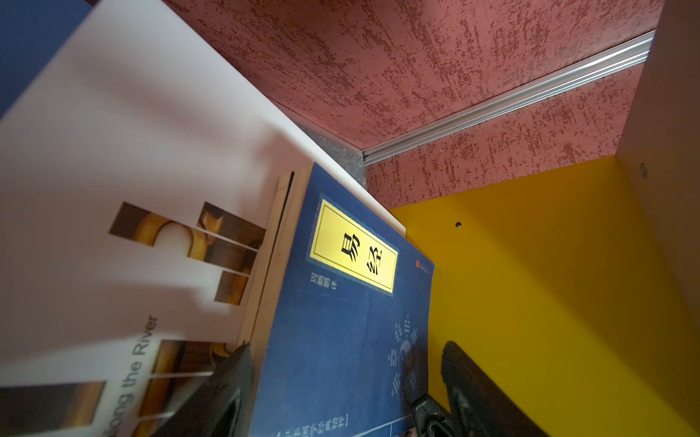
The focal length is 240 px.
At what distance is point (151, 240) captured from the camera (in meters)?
0.09

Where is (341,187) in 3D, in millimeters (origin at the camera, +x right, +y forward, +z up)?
(-4, 146, 16)

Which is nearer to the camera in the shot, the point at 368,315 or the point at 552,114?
the point at 368,315

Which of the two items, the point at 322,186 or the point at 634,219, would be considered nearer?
the point at 322,186

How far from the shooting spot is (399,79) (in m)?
0.46

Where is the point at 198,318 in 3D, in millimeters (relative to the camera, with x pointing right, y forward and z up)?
(-59, 98, -38)

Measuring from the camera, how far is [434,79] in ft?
1.54

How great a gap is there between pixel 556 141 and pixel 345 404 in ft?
2.11

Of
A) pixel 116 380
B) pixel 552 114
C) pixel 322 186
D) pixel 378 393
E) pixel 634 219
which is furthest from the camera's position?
pixel 552 114

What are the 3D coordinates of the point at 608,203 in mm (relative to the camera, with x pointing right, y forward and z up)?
(199, 187, 10)

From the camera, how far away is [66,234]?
72 millimetres

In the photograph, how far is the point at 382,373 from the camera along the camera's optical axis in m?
0.16

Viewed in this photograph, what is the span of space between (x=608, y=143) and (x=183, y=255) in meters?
0.70

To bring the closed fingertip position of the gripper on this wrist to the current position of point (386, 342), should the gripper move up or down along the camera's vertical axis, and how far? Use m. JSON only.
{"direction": "down", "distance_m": 0.030}

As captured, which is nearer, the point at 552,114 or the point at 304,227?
the point at 304,227

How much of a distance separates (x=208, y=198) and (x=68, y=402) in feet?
0.23

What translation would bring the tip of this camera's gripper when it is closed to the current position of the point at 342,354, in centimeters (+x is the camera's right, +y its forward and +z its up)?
(-0.2, 3.8, -1.8)

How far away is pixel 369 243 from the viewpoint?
0.17m

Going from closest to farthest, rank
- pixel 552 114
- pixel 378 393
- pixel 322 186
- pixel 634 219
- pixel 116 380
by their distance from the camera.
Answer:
pixel 116 380 → pixel 322 186 → pixel 378 393 → pixel 634 219 → pixel 552 114

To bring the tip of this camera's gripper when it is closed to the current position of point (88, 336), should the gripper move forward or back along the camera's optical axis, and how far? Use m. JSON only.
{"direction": "back", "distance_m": 0.021}

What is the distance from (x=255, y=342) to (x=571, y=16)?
0.57 meters

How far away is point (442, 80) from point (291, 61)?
0.946 ft

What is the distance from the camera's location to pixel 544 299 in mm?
185

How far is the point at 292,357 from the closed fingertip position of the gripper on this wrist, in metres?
0.03

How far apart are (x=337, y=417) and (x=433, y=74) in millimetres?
506

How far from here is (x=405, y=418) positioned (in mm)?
179

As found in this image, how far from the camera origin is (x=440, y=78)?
47.3 centimetres
